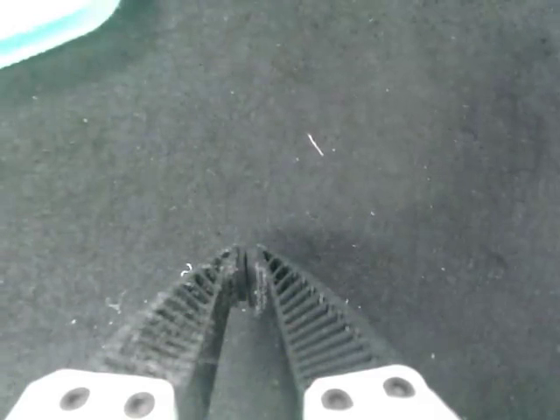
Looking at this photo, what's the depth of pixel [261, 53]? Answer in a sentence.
The distance from the camera to pixel [261, 53] comes out to 15 centimeters.

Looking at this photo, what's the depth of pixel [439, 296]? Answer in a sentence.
The distance from the camera to pixel [439, 296] comes out to 15 centimeters.

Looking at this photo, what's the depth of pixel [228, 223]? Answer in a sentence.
The distance from the camera to pixel [228, 223] comes out to 14 centimeters.

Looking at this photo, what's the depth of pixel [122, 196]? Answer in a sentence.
The distance from the camera to pixel [122, 196] comes out to 14 centimeters.

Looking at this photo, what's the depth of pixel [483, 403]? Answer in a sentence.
The distance from the camera to pixel [483, 403] comes out to 14 centimeters.

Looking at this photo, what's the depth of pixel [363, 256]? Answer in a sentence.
The distance from the camera to pixel [363, 256] comes out to 14 centimeters.

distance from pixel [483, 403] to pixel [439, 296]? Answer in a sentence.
The actual distance between pixel [483, 403] and pixel [439, 296] is close to 4 centimeters.

